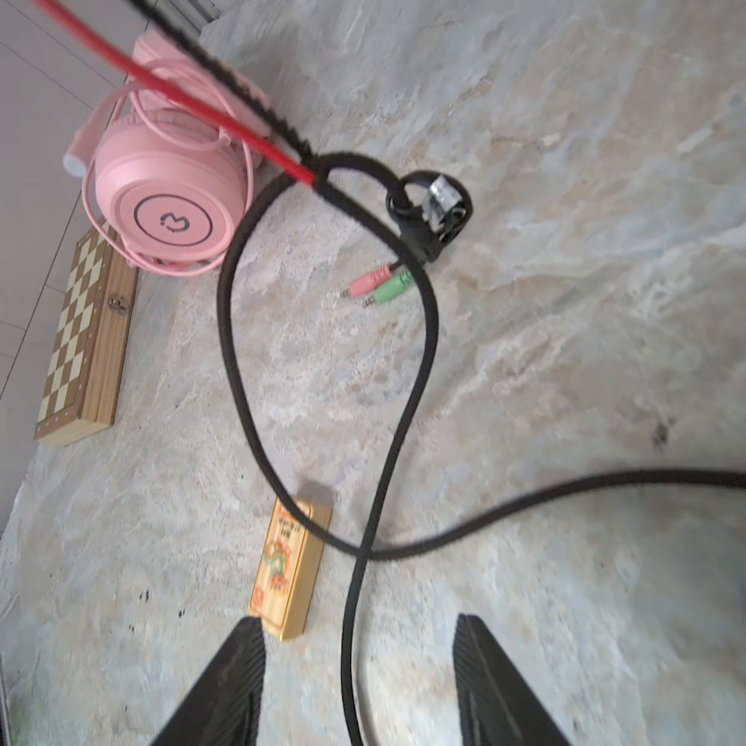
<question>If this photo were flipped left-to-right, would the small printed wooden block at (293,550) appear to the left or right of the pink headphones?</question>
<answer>left</answer>
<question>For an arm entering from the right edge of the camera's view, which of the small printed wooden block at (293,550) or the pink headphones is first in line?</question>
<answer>the small printed wooden block</answer>
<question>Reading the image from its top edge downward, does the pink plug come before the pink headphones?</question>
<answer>no</answer>
